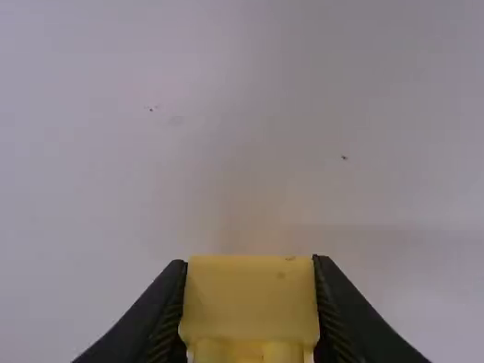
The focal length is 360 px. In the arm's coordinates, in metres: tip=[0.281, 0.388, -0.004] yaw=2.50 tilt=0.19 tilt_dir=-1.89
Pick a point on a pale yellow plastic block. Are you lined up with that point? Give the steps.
Pale yellow plastic block: at (249, 299)
Spot straight below the gripper: (254, 278)
Gap right in the picture ≈ 0.000 m
Gap up in the picture ≈ 0.002 m
Picture right, in the arm's axes = (cos(yaw), sin(yaw)) = (cos(2.50), sin(2.50)) = (-0.801, 0.598)
Picture up, in the arm's axes = (-sin(yaw), cos(yaw)) = (-0.598, -0.801)
Move = gap right × picture right + gap up × picture up = 0.000 × (-0.801, 0.598) + 0.002 × (-0.598, -0.801) = (-0.001, -0.002) m
Goal = tip + move = (0.281, 0.388) + (-0.001, -0.002) = (0.280, 0.386) m
Distance to move = √((-0.001)² + (-0.002)²) = 0.002 m
Lined up (within 0.02 m)? 0.002 < 0.02, so yes
